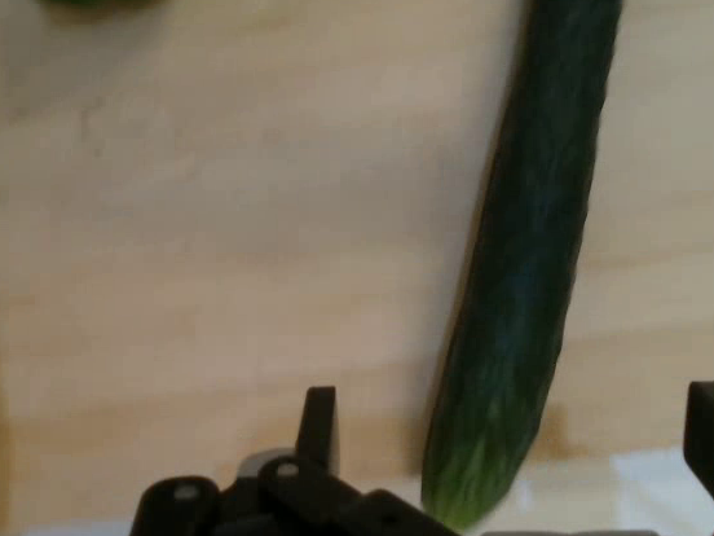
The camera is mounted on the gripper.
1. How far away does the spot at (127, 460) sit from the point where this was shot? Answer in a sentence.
I'd estimate 309 mm.
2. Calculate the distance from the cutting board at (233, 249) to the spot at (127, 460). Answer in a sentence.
I get 92 mm.
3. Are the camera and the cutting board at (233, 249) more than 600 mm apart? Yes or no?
no
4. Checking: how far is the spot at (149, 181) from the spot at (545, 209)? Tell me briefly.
Looks like 160 mm.
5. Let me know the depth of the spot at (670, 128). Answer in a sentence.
I'd say 304 mm.
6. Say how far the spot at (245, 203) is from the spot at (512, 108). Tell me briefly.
Roughly 112 mm in a straight line.
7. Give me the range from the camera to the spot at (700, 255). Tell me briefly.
Looks like 297 mm.
